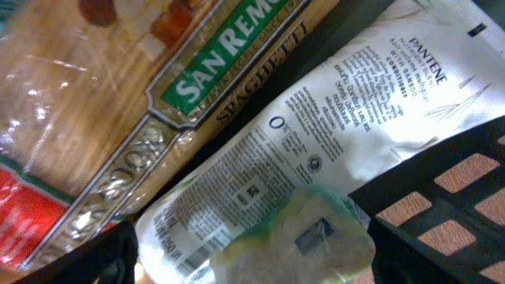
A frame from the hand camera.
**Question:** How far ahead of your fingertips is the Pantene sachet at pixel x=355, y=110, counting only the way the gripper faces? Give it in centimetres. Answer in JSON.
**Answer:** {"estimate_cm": 2.6}

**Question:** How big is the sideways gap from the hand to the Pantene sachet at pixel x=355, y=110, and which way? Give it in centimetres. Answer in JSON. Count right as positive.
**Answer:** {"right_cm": 4.1}

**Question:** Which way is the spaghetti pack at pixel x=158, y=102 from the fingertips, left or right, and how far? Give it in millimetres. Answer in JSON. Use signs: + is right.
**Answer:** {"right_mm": -35}

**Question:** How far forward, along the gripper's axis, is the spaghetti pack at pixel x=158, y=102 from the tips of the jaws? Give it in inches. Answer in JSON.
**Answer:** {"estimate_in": 0.8}

